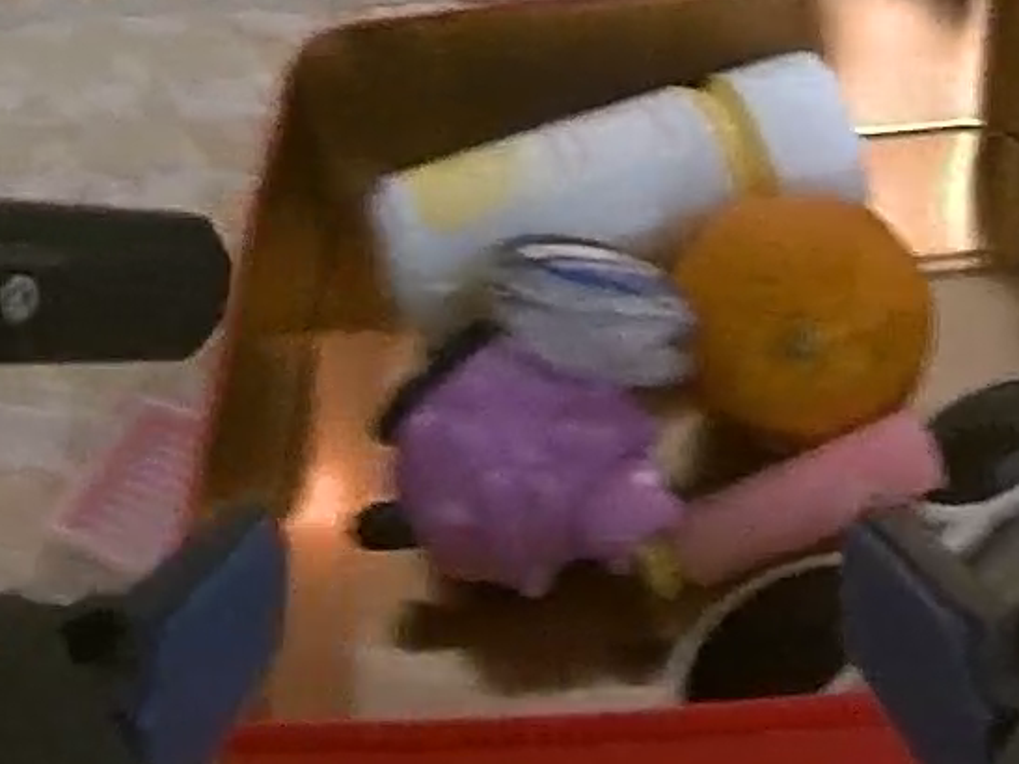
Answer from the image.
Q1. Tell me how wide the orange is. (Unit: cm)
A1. 4.6 cm

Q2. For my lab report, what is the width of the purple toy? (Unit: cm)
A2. 4.9 cm

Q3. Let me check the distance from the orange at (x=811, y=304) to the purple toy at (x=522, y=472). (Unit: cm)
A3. 6.2 cm

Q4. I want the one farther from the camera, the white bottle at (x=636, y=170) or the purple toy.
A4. The white bottle

